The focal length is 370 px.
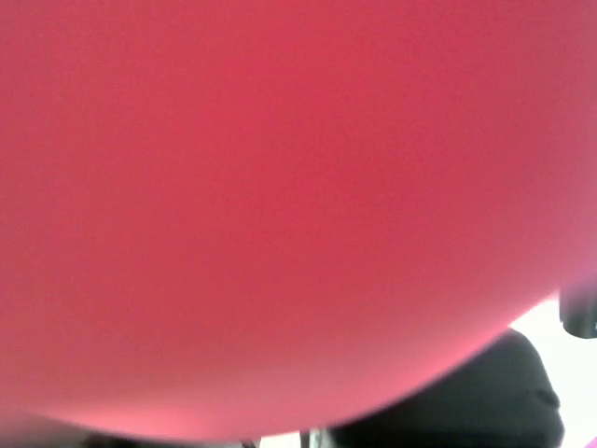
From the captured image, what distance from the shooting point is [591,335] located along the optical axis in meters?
0.150

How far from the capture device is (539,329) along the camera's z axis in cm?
16.1

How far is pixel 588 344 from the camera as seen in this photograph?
16.5 centimetres

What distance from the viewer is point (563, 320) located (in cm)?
15.7

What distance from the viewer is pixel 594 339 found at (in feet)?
0.538
